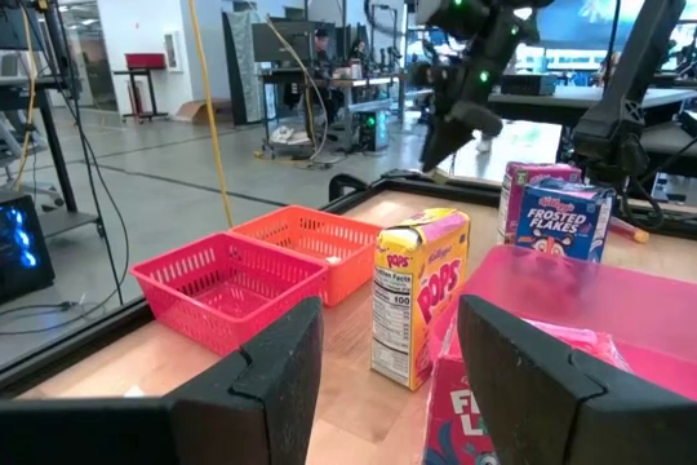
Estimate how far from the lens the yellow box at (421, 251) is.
276 millimeters
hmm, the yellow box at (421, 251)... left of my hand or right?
Right
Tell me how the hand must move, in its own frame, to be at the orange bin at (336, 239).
Left: 28 millimeters; down: 120 millimeters; forward: 376 millimeters
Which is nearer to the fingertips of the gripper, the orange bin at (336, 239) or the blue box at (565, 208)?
The blue box
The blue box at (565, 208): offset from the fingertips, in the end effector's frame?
Right: 190 millimeters; down: 52 millimeters; forward: 277 millimeters
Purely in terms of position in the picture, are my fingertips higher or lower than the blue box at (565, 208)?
Lower
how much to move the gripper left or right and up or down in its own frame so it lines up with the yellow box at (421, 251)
Right: 37 millimeters; down: 48 millimeters
